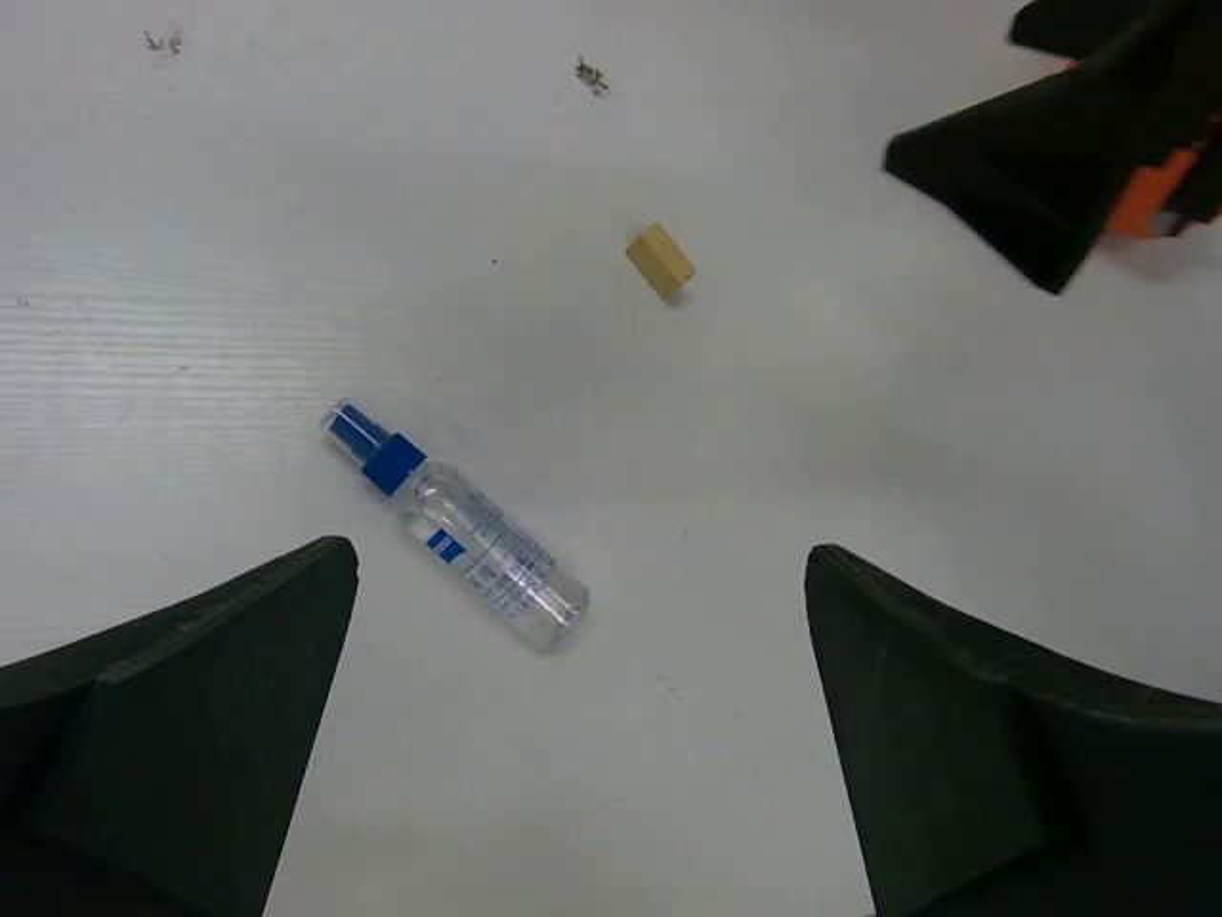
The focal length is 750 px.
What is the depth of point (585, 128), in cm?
38.4
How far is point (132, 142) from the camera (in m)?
0.301
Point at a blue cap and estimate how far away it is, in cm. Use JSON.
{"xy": [388, 457], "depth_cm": 29.7}
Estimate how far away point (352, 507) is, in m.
0.308
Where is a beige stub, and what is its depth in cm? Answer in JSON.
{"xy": [663, 266], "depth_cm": 36.8}
